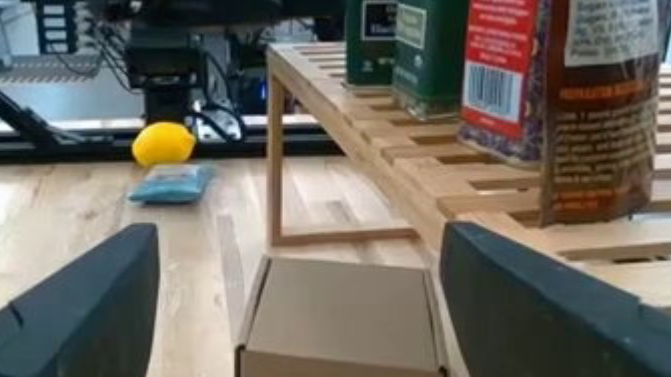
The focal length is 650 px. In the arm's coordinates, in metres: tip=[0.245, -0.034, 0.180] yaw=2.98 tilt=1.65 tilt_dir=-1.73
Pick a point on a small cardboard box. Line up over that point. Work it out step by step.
Small cardboard box: pixel (343, 349)
Going straight down, the gripper lands: below the picture
Offset right in the picture ≈ 0.041 m
Offset up in the picture ≈ 0.186 m
Picture right, in the arm's axes = (cos(yaw), sin(yaw)) = (cos(2.98), sin(2.98)) = (-0.987, 0.161)
Picture up, in the arm's axes = (-sin(yaw), cos(yaw)) = (-0.161, -0.987)
Move = offset right * picture right + offset up * picture up = 0.041 * (-0.987, 0.161) + 0.186 * (-0.161, -0.987) = (-0.070, -0.177) m
Goal = tip + move = (0.245, -0.034) + (-0.070, -0.177) = (0.175, -0.211) m
Length of the move = sqrt((-0.070)^2 + (-0.177)^2) = 0.190 m
Lined up before the move (within 0.02 m)? 0.190 >= 0.02, so no
